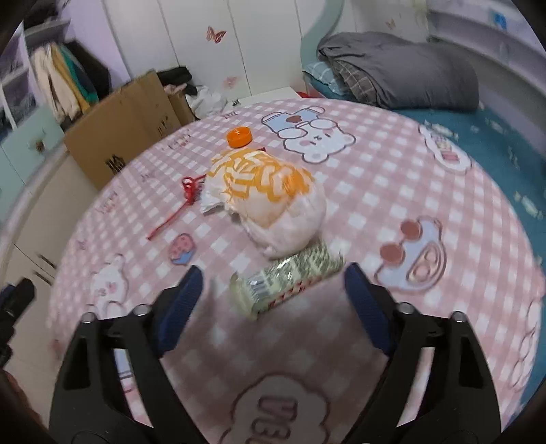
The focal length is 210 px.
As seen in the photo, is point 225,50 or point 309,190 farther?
point 225,50

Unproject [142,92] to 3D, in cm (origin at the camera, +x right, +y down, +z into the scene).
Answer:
(-51.1, -45.4, 60.2)

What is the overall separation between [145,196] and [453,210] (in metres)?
0.312

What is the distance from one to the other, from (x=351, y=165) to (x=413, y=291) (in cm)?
11.9

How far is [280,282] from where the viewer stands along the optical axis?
11.5cm

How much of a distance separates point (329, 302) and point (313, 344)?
0.026 m

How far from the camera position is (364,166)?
0.173 meters

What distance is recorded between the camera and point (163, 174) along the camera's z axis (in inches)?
9.37

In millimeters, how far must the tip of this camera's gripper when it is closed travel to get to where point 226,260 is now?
37

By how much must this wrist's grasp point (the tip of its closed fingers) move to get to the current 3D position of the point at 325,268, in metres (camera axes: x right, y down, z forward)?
(0.028, -0.004, -0.016)

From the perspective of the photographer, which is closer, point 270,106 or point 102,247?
point 102,247

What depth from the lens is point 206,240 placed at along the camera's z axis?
0.515ft

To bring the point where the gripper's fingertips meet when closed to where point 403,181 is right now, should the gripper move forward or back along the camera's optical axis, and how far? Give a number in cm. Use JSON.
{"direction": "forward", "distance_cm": 2.4}

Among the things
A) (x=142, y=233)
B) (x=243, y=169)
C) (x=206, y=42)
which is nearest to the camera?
(x=243, y=169)

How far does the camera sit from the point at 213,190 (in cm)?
16.3

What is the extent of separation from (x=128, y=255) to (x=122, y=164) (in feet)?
2.533

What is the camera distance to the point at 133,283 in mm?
142

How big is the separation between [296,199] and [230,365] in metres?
0.101

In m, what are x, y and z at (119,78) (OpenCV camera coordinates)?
(-0.984, -0.840, 0.861)

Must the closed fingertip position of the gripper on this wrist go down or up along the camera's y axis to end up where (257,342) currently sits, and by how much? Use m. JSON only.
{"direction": "down", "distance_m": 0.038}

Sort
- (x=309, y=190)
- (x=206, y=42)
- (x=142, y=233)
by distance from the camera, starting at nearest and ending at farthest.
(x=309, y=190) < (x=142, y=233) < (x=206, y=42)

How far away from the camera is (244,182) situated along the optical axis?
0.119 m

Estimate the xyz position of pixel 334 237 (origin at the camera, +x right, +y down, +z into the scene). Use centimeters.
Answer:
(4.1, 1.8, 13.7)

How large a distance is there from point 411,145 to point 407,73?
0.792 m

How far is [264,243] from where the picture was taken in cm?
12.0

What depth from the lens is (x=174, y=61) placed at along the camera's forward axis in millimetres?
963

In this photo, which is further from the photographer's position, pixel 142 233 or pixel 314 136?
pixel 314 136
